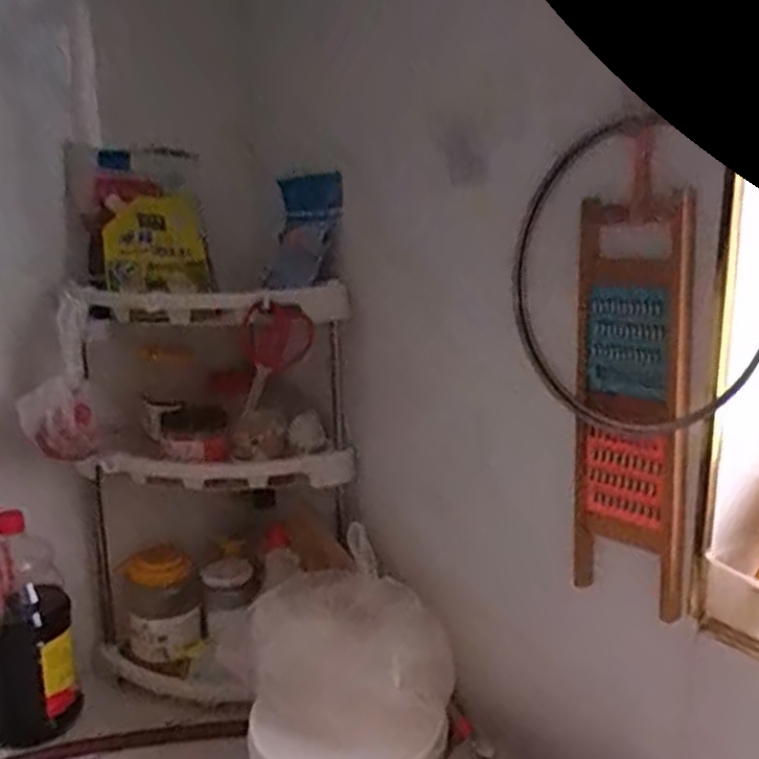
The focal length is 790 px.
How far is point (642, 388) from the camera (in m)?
0.636
